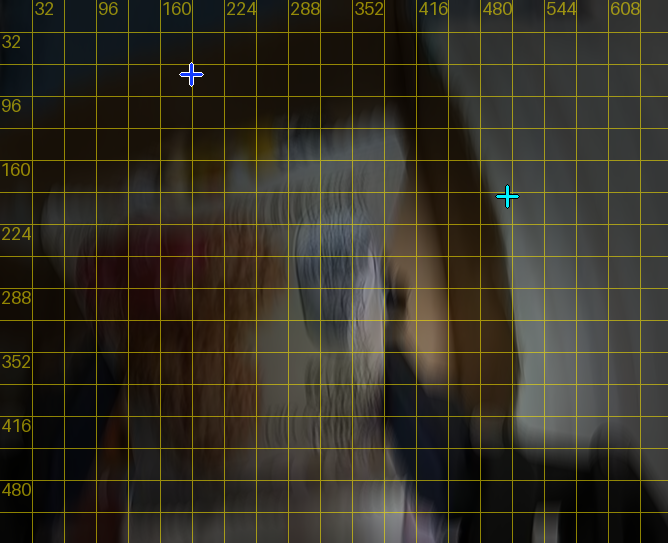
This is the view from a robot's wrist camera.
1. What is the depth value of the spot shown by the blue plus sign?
Roughly 24.8 cm
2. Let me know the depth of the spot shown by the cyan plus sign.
Roughly 26.9 cm
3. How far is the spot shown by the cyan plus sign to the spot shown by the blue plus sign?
Roughly 20.8 cm
